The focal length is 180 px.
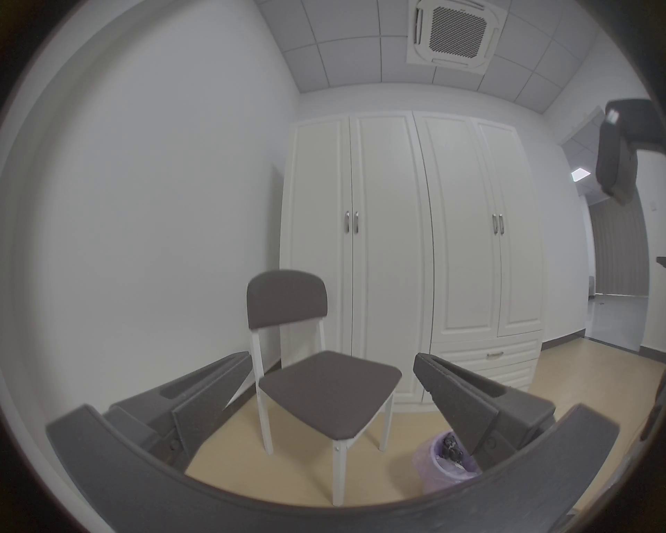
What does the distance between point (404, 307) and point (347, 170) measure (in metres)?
0.765

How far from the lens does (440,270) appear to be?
2.591 feet

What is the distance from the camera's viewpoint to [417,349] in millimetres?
788

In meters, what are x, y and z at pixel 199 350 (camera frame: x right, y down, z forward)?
(-0.574, 0.361, 0.621)

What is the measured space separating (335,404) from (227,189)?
1.029 metres

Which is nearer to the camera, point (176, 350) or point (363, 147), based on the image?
point (176, 350)

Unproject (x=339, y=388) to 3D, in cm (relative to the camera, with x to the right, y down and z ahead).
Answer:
(2.2, 36.7, 47.6)

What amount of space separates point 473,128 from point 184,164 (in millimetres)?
1552

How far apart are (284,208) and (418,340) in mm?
988

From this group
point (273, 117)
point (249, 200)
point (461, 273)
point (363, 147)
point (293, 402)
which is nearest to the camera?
point (293, 402)

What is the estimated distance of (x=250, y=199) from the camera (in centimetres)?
100.1

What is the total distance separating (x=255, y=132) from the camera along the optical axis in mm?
975

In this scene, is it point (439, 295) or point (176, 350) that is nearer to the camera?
point (176, 350)

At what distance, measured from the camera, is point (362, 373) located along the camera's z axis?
0.562 m

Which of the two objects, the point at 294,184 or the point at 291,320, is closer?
the point at 291,320

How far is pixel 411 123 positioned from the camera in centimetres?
83.3

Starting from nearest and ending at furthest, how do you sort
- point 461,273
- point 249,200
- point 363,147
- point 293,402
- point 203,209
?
point 293,402 < point 203,209 < point 461,273 < point 363,147 < point 249,200

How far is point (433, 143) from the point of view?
80.8 cm

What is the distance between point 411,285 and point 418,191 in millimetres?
476

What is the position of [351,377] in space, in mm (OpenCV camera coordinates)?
(64, 370, 539)

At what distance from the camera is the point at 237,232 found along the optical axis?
35.66 inches

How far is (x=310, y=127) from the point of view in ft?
3.137

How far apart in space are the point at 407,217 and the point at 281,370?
2.837ft
